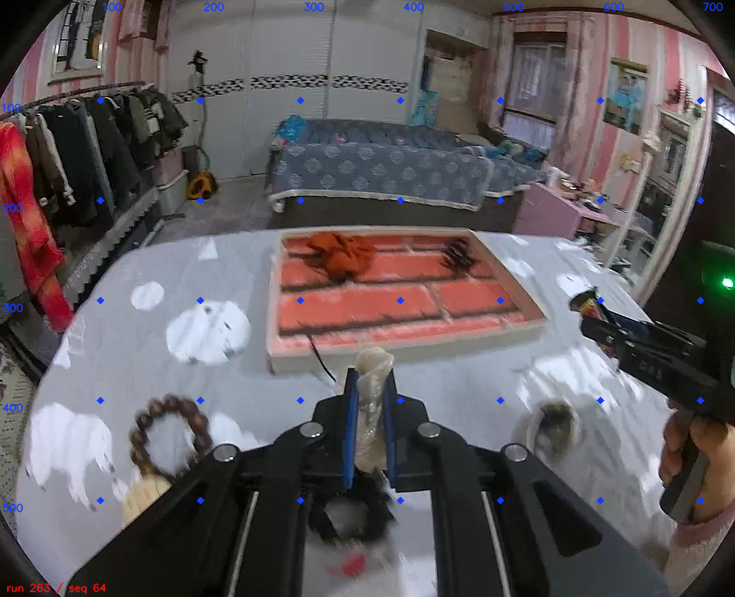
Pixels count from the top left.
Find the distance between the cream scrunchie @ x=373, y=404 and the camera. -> Roughly 109 millimetres.
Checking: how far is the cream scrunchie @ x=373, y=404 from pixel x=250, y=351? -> That's roughly 218 millimetres.
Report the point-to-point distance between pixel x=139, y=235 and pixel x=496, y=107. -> Just about 3930 millimetres.
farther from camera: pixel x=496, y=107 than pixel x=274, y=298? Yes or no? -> yes
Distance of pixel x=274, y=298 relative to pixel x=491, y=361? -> Estimated: 259 millimetres.
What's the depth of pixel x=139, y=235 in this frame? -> It's about 1603 millimetres away.
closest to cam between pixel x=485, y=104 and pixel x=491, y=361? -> Should be pixel x=491, y=361.
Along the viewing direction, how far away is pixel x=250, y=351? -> Looks like 284 millimetres.
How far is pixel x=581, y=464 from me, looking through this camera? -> Roughly 193 millimetres from the viewpoint.
